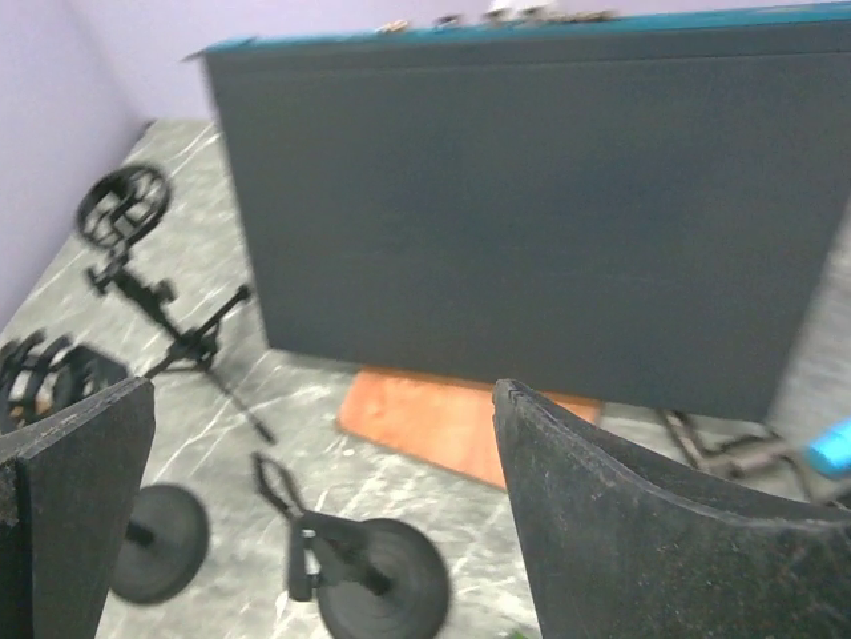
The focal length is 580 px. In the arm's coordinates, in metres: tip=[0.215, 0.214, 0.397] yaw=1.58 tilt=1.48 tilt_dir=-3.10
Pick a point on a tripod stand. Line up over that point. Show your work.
Tripod stand: at (117, 225)
Where the gripper would land: (469, 610)
Offset right in the picture ≈ -0.259 m
Offset up in the picture ≈ 0.293 m
Picture right, in the arm's axes = (cos(yaw), sin(yaw)) = (cos(1.58), sin(1.58)) = (-0.009, 1.000)
Picture up, in the arm's axes = (-sin(yaw), cos(yaw)) = (-1.000, -0.009)
Move = offset right × picture right + offset up × picture up = -0.259 × (-0.009, 1.000) + 0.293 × (-1.000, -0.009) = (-0.291, -0.262) m
Target = tip + move = (0.215, 0.214) + (-0.291, -0.262) = (-0.076, -0.048) m
Length of the move = √((-0.291)² + (-0.262)²) = 0.392 m
Lined up already (within 0.02 m)? 0.392 ≥ 0.02, so no
